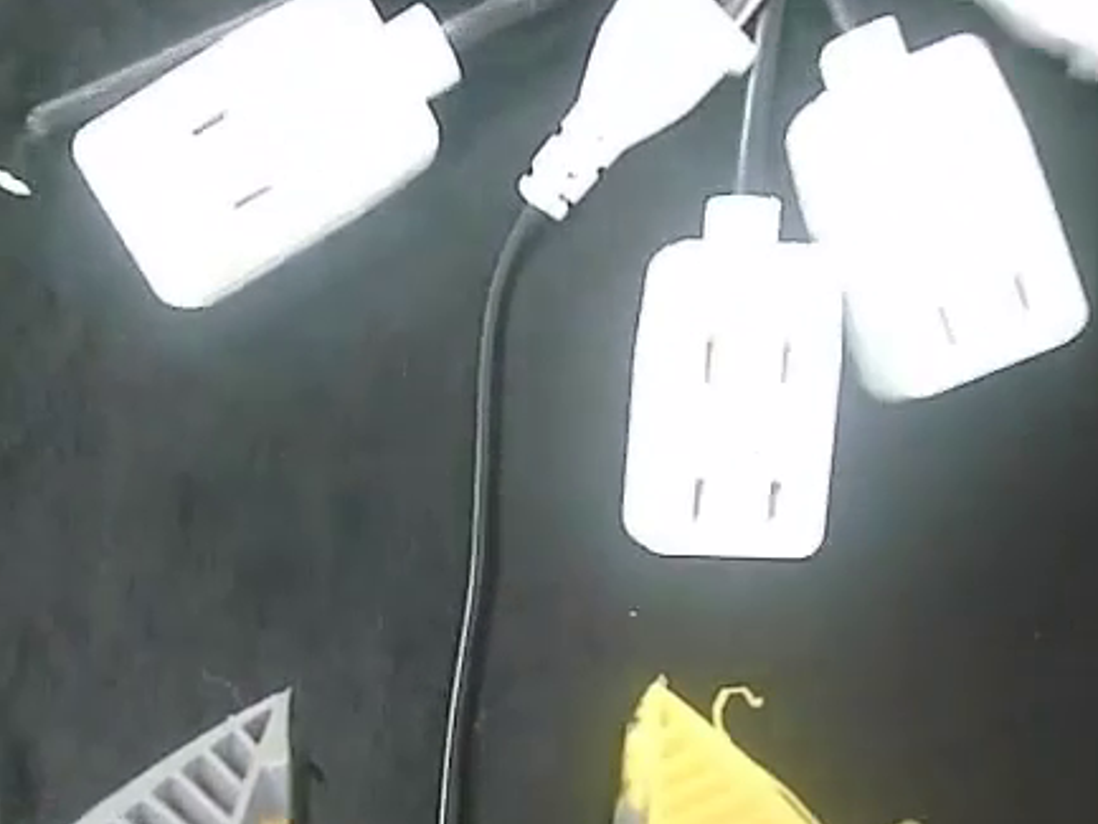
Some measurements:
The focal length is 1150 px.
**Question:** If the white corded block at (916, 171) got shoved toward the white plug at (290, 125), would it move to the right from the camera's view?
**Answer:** no

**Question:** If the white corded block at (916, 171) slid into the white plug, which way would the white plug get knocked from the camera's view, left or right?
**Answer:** left

